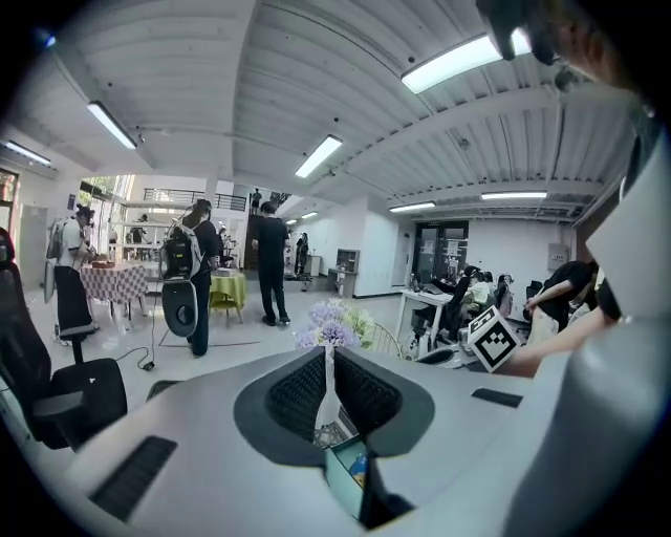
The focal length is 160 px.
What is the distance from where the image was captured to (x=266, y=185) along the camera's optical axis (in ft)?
11.351

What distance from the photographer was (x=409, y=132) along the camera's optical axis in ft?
4.947

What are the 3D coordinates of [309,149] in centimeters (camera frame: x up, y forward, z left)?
(205.8, 231.5, 36.5)

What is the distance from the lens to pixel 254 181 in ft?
10.818

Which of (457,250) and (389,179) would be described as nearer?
(389,179)

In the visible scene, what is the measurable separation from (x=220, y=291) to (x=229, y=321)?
603mm

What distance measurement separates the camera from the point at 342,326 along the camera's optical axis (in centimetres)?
30.0

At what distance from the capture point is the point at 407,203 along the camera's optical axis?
3.416 meters

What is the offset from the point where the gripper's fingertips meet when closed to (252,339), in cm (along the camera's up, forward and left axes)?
(-79.2, 164.6, 97.9)

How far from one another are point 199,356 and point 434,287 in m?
2.961

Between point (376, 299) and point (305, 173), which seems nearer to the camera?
point (305, 173)

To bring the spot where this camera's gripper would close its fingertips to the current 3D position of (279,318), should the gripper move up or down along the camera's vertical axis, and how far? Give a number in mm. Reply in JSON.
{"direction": "down", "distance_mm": 713}

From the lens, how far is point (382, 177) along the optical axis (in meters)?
3.049

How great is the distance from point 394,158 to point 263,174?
291.9cm

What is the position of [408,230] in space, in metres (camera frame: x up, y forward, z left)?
(1.317, 4.826, -2.508)

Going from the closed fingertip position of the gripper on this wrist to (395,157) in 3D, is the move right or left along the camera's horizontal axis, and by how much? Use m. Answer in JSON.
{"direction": "right", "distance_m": 1.074}

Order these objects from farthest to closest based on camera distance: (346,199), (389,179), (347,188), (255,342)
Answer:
(346,199), (347,188), (389,179), (255,342)

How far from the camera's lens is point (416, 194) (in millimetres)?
3476

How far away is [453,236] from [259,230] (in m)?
5.173

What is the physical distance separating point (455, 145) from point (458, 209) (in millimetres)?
2451

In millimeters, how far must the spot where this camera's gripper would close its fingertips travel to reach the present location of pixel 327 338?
177

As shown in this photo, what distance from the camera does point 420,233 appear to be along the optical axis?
16.217 ft

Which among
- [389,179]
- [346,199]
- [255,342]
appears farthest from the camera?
[346,199]

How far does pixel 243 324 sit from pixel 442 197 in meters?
4.534

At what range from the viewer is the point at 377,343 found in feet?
6.649

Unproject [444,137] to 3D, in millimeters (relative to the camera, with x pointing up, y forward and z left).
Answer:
(1765, 1485, -1495)
